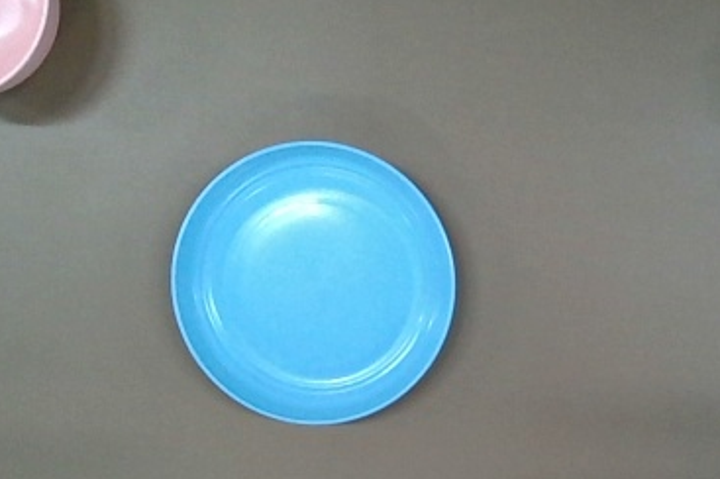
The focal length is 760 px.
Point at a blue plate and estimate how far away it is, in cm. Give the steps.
Pixel: (310, 271)
Endpoints: (173, 282), (454, 282)
Size in pixels = 454 − 173 = 281 px
Physical size ≈ 19.7 cm
Distance = focal length × physical size / size in pixels = 760 × 19.7 / 281 = 53.3 cm
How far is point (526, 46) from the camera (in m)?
0.531
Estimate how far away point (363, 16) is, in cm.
52.7
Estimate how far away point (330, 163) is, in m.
0.529
